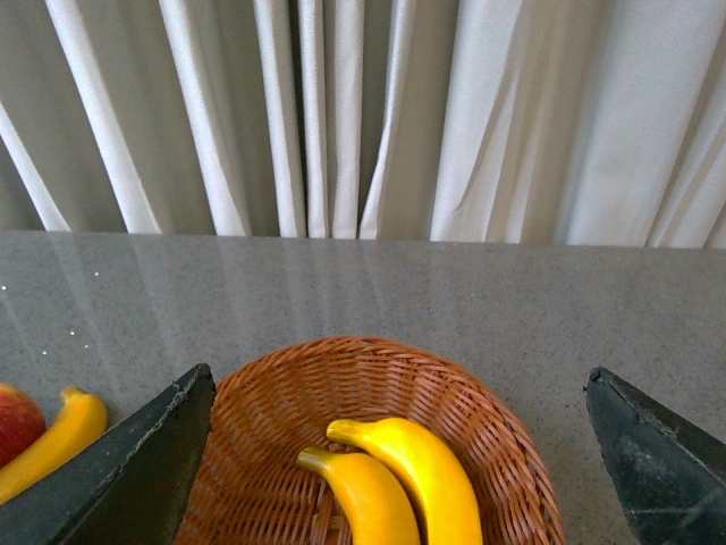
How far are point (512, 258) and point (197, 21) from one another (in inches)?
18.18

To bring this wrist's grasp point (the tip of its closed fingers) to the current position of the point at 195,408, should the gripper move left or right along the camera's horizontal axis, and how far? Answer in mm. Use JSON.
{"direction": "left", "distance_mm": 41}

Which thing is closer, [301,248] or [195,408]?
[195,408]

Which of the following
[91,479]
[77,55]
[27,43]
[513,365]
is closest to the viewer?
[91,479]

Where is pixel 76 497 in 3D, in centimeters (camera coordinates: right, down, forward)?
(-3.9, 3.0, 6.1)

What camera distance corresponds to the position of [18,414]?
0.323 meters

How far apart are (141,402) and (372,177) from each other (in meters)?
0.360

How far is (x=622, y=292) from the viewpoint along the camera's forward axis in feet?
1.692

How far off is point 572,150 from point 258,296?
422 mm

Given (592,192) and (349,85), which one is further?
(592,192)

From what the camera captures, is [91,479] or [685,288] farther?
[685,288]

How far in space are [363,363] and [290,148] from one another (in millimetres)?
314

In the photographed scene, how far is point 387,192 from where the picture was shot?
58.8 cm

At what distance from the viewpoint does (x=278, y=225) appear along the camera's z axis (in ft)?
2.141

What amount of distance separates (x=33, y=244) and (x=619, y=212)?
2.595 feet

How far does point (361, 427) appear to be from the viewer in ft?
1.051

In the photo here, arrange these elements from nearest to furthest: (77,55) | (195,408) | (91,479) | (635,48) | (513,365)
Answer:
(91,479)
(195,408)
(513,365)
(635,48)
(77,55)

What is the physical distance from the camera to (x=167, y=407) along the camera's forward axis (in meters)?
0.081

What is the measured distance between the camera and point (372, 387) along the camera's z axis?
1.162ft

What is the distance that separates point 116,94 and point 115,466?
596mm

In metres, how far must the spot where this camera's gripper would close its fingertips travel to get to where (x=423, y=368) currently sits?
0.243

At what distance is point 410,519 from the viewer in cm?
25.6

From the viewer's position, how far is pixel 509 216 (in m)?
0.596

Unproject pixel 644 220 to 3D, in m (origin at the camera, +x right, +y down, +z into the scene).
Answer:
(0.358, -0.073, 0.569)

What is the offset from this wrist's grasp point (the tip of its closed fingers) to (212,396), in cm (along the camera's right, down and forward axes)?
(-4.1, 0.4, 0.0)

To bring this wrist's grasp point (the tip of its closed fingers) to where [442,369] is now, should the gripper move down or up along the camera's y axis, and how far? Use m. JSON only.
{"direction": "down", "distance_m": 0.044}

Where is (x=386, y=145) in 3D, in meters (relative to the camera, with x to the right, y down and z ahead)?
(0.027, -0.156, 0.536)
